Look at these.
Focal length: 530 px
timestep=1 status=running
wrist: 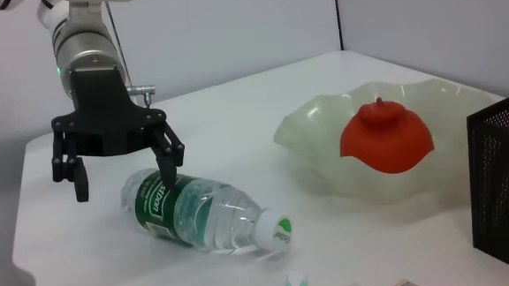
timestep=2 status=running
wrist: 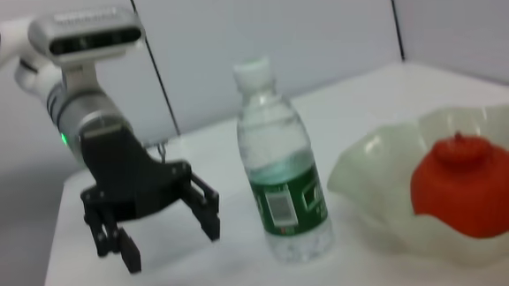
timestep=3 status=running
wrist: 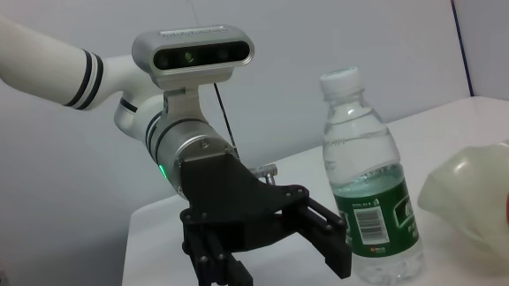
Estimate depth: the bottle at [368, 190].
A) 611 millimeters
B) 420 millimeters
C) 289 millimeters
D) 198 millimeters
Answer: B
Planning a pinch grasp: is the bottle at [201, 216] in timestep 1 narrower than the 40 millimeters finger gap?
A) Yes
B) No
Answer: B
